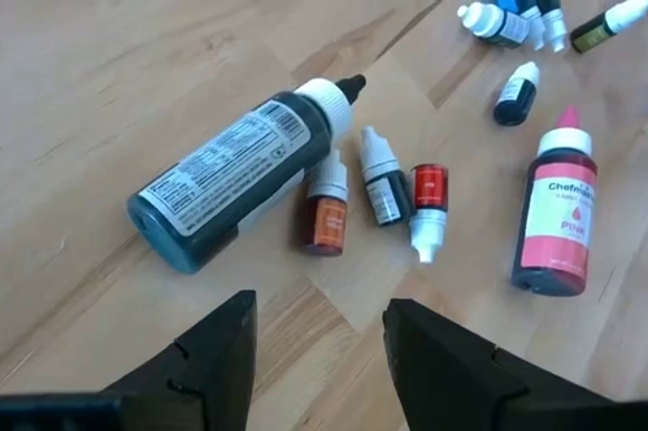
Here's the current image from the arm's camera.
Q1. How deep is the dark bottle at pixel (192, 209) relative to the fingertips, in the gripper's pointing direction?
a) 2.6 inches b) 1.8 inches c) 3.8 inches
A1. b)

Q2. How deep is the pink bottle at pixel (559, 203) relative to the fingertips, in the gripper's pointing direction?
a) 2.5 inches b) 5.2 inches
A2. b)

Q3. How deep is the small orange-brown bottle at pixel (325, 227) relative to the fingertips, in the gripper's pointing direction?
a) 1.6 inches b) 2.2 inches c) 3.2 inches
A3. c)

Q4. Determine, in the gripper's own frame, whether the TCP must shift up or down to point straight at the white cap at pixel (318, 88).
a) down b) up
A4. b)

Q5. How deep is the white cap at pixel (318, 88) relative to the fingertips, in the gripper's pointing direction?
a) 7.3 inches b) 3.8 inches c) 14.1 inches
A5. b)

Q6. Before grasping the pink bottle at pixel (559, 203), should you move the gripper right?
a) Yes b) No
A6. a)

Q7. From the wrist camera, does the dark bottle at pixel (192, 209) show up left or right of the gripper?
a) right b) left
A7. b)

